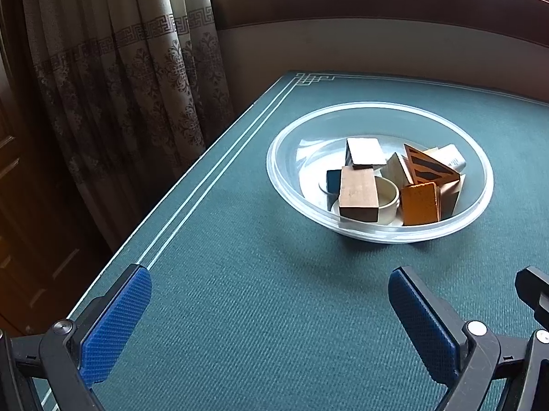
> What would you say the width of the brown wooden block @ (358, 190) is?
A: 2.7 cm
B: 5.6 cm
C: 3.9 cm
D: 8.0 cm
A
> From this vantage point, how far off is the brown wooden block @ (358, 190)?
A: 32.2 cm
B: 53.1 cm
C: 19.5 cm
C
